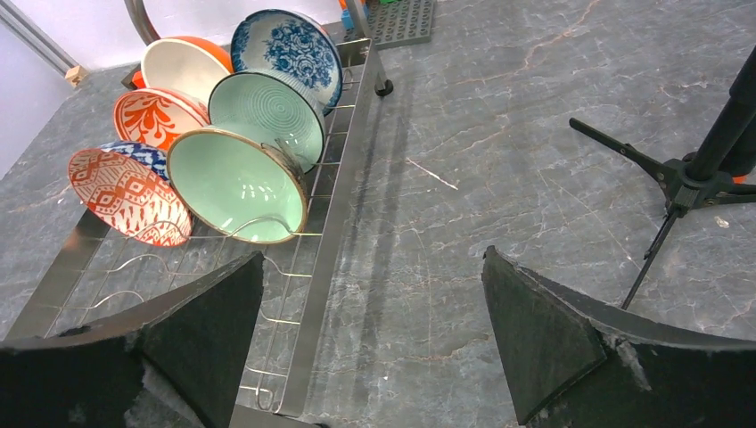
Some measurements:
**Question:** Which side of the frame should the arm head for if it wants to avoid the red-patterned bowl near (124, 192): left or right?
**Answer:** right

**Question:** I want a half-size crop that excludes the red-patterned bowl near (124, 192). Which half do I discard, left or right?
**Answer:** left

